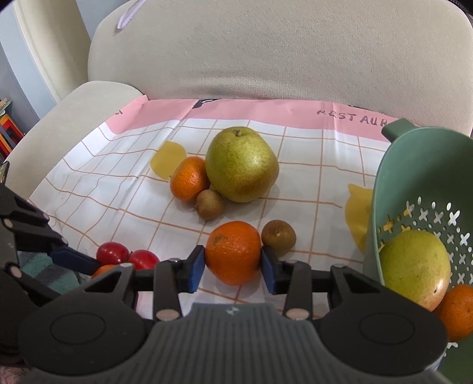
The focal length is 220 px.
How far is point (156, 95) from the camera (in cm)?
45.2
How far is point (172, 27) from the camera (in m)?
0.339
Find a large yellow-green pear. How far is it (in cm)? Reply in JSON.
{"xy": [241, 165], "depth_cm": 16.7}
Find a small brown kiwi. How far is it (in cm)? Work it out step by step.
Position in the image: (278, 236)
Edge pixels: (265, 224), (291, 248)
Size in pixels = √((291 - 265)² + (248 - 224)²) = 35 px
Real size ≈ 2.7 cm
Depth = focal length × real size / size in pixels = 220 × 2.7 / 35 = 17.0 cm
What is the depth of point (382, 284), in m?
0.068
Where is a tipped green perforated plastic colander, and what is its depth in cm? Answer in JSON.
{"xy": [414, 177], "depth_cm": 14.5}
